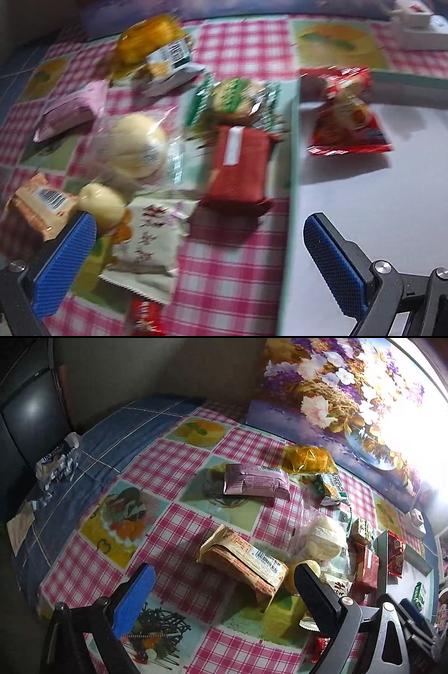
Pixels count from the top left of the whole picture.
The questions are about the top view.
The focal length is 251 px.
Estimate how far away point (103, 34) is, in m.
0.41
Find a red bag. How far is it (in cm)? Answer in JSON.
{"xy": [345, 116], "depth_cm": 16.6}
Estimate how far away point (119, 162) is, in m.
0.21
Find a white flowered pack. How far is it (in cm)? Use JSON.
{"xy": [148, 243], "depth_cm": 17.4}
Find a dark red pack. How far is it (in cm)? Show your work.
Location: (240, 166)
Edge pixels: (211, 162), (267, 173)
Size in pixels = √((267 - 211)² + (173 - 162)²) = 57 px
Actual size ≈ 4.2 cm
Distance from the camera = focal length · actual size / size in pixels = 251 · 4.2 / 57 = 18.5 cm
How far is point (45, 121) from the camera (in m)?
0.28
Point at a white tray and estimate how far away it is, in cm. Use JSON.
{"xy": [396, 218], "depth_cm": 14.1}
